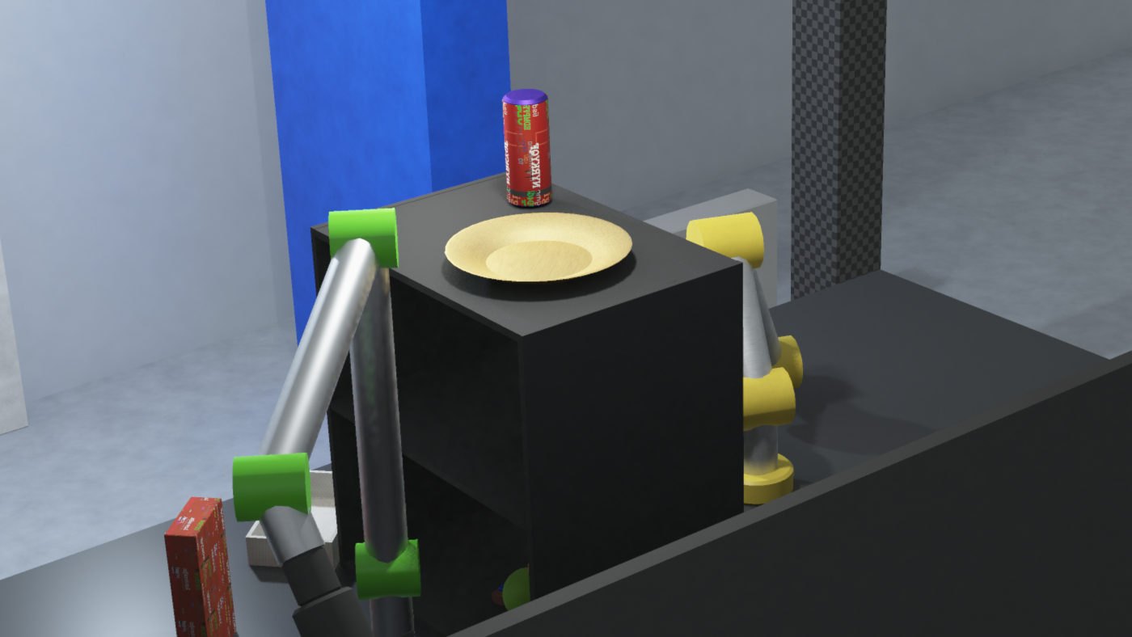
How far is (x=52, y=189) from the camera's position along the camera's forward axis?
466.8 cm

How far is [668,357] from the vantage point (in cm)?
234.6

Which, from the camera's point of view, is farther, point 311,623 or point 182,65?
point 182,65

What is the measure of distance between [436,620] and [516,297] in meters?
0.468

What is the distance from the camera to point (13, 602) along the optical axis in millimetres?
2649

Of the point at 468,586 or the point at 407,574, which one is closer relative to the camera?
the point at 407,574

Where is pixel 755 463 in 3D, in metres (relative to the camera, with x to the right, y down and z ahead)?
(0.247, 0.189, 2.805)

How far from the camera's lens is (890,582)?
202.0 cm

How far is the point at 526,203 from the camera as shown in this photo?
2546mm

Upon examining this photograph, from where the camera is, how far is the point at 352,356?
7.485 ft

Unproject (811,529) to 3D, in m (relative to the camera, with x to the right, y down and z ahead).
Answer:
(0.219, 0.188, 1.927)

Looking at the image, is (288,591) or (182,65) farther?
(182,65)

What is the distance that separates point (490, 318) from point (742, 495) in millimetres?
418

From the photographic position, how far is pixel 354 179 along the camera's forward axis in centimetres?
440.7

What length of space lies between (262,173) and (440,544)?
2419mm

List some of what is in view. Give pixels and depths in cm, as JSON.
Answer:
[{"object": "can", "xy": [527, 148], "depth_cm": 251.9}, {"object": "plate", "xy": [538, 247], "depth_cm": 242.5}]

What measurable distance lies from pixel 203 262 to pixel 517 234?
2634 millimetres

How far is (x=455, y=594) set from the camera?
2.611 meters
